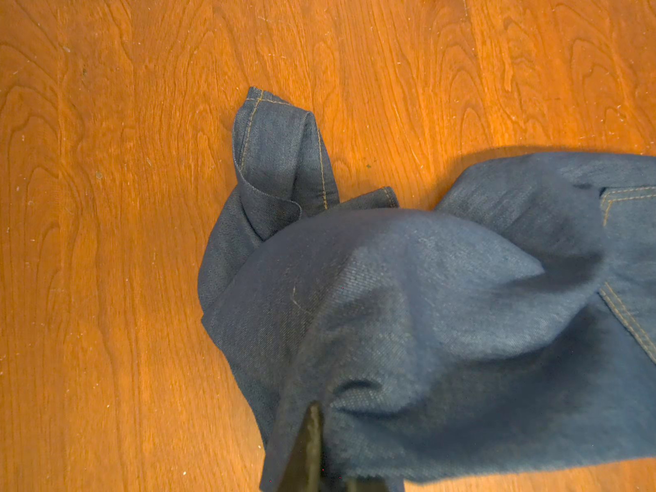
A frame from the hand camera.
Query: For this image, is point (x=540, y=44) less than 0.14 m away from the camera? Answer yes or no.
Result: No.
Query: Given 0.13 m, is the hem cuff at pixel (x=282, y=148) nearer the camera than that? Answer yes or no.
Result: No.
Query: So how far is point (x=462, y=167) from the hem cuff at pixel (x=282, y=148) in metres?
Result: About 0.172 m.
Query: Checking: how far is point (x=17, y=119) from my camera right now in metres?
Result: It's roughly 0.245 m from the lens.
